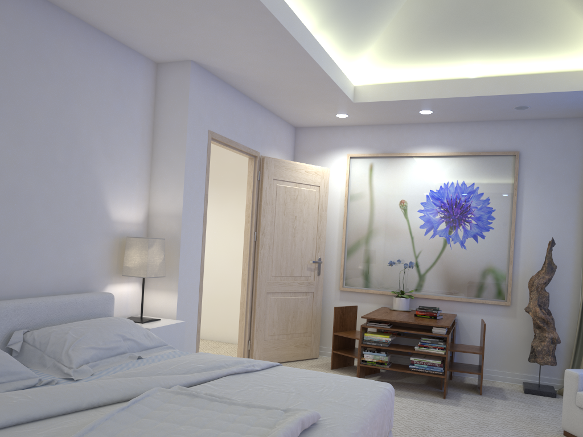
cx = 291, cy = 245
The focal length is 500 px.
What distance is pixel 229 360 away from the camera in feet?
8.76

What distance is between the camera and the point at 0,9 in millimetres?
2609

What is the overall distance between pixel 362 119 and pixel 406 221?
1129mm

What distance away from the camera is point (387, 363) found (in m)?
4.36

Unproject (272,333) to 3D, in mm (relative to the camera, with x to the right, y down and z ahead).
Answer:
(-187, 866, 4948)

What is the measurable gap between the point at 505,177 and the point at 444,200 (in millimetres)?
597

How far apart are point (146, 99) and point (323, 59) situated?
4.40ft

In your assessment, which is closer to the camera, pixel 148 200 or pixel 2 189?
pixel 2 189

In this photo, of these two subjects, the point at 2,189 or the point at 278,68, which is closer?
the point at 2,189

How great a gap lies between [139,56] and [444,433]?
11.0 ft

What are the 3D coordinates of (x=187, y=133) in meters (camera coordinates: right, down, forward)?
(-0.77, -0.82, 3.70)

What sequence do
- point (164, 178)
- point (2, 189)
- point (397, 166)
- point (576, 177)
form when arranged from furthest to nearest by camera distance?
point (397, 166) → point (576, 177) → point (164, 178) → point (2, 189)

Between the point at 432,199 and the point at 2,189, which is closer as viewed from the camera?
the point at 2,189

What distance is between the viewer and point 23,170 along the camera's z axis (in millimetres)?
2786

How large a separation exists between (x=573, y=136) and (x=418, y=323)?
7.51 feet

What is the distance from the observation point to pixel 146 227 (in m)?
3.79

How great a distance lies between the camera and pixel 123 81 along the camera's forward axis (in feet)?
11.4

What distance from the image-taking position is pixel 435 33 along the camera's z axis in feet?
13.2

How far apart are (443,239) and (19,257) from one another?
3755mm

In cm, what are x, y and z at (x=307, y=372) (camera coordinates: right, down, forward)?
(8, 68, 269)

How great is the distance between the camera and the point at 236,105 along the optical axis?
4.36m

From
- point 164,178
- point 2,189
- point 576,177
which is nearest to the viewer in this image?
point 2,189

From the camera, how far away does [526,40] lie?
389cm
